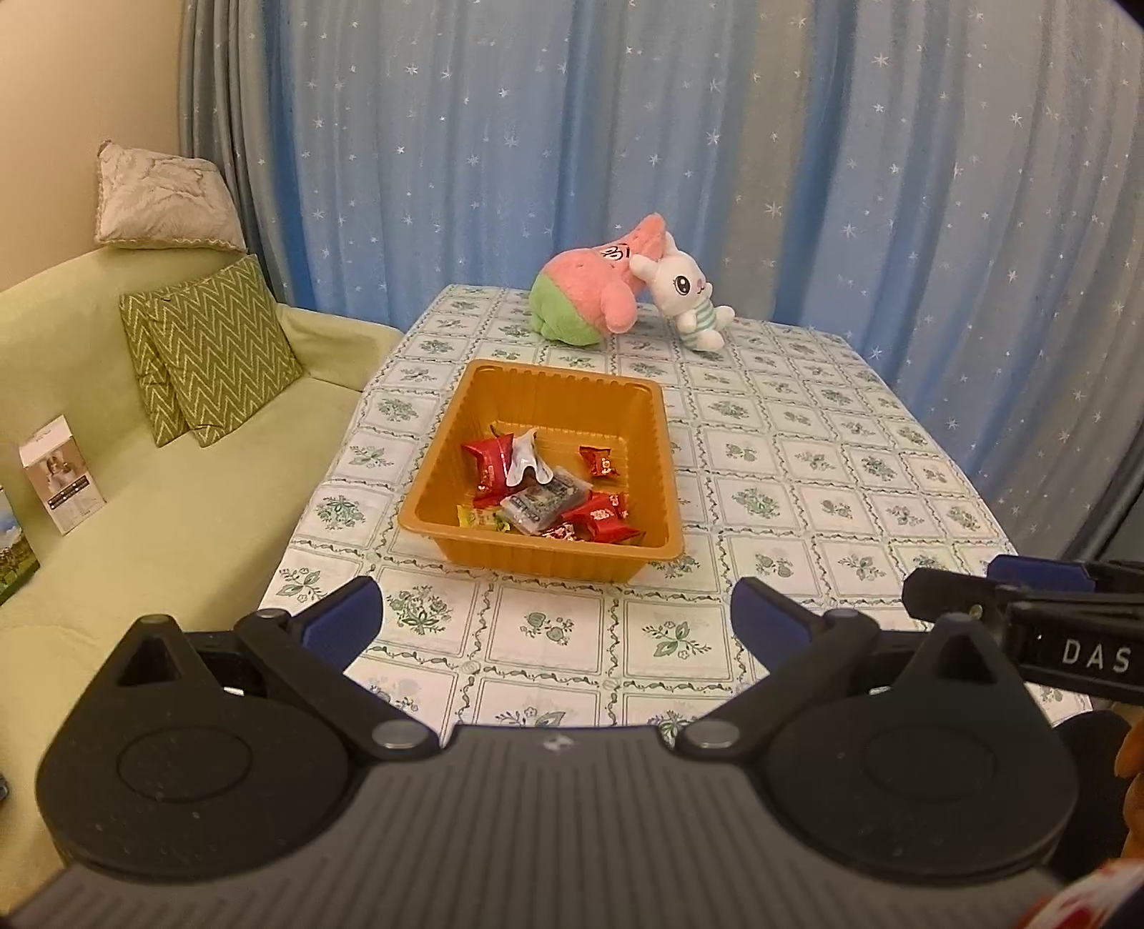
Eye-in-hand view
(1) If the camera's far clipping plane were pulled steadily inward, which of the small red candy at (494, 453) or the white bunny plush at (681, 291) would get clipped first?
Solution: the white bunny plush
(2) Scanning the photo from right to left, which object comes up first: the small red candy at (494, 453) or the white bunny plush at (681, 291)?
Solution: the white bunny plush
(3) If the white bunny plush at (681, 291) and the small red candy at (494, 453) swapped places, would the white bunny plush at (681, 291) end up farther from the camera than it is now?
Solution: no
